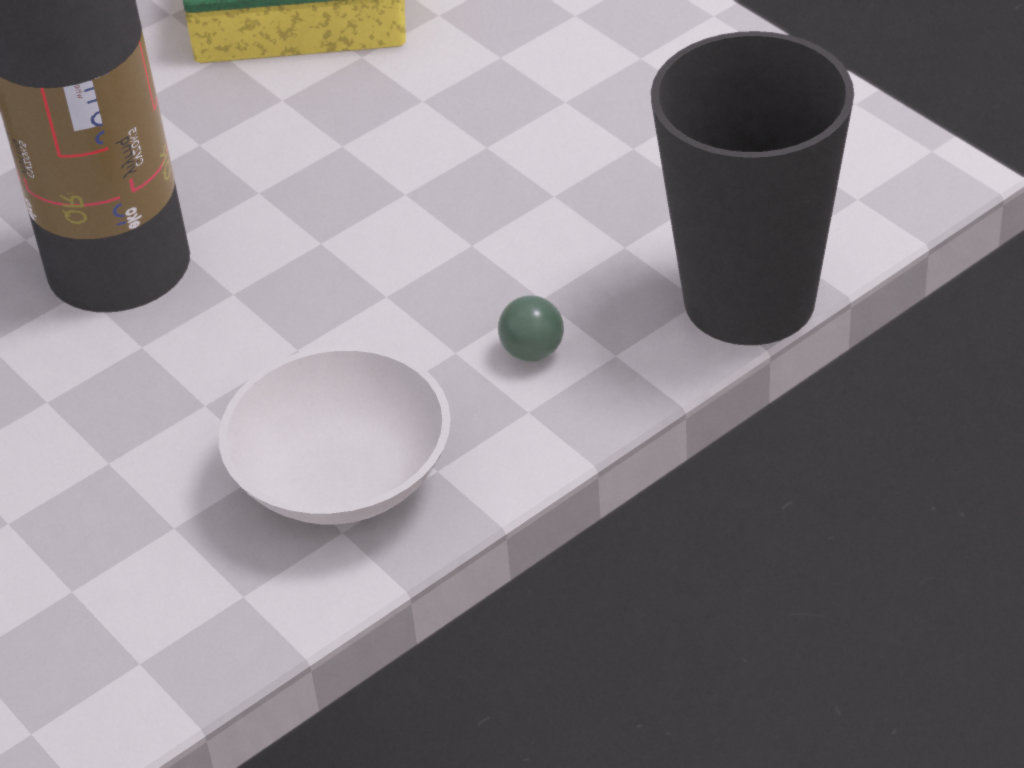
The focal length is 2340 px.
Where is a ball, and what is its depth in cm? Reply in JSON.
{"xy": [530, 328], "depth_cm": 89.7}
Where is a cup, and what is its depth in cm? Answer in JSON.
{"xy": [751, 199], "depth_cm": 84.9}
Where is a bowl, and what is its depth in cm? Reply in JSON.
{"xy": [335, 433], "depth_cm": 88.9}
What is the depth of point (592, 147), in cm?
100.5
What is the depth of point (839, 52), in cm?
221.9
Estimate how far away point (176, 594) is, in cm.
84.3
